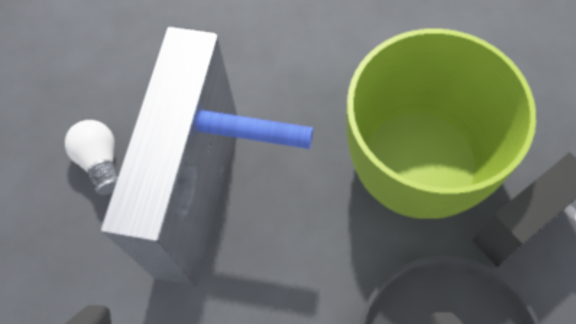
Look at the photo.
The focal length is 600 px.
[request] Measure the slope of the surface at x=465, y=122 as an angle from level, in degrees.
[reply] 69
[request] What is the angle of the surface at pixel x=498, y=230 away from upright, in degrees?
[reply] 1
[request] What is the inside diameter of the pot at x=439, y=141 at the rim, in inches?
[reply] 3.9
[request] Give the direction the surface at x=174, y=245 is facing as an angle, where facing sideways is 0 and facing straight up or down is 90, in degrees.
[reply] 0
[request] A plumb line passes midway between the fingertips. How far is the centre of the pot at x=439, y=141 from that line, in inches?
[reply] 6.2
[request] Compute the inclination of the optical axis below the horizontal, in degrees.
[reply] 66
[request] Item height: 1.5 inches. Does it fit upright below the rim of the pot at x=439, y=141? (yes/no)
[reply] Yes
